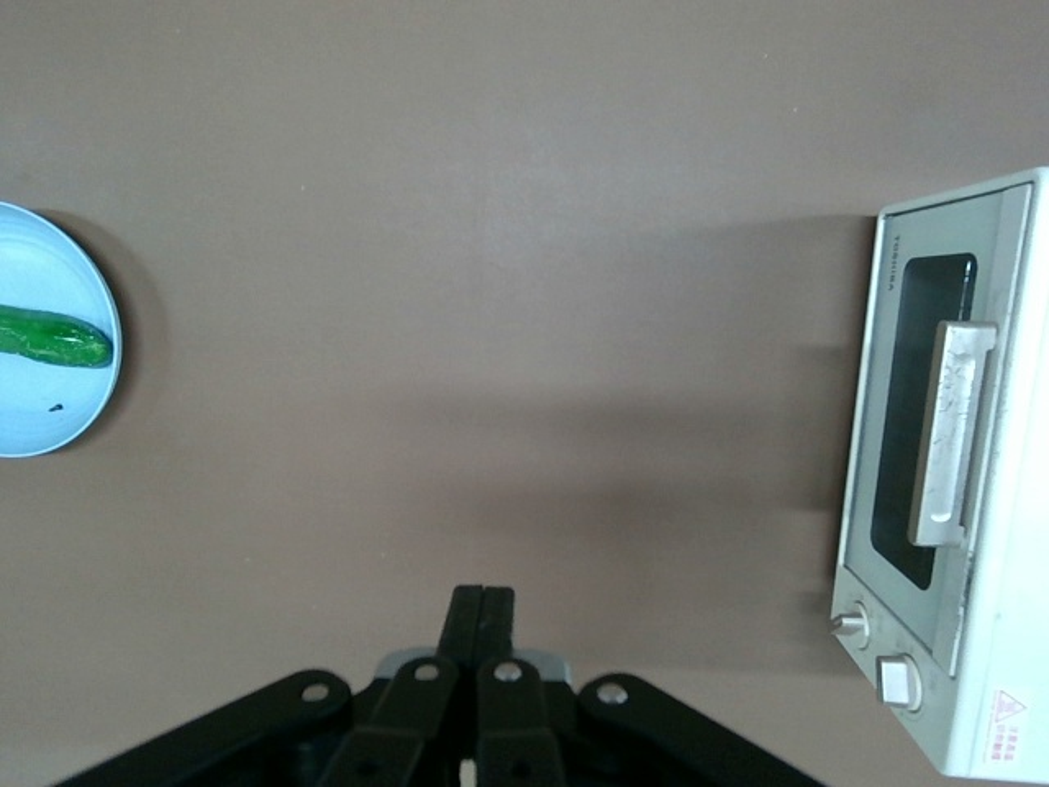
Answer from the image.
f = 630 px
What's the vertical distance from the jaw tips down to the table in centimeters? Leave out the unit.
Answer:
41.6
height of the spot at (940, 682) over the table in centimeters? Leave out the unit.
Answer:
18.2
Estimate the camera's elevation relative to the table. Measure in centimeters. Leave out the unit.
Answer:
55.9
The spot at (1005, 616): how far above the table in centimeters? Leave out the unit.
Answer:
20.1
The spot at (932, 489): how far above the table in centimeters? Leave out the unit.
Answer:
18.7
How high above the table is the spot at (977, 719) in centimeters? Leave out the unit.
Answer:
20.0
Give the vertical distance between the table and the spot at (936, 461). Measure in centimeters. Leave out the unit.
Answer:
18.8
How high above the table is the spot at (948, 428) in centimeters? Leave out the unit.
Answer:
19.0
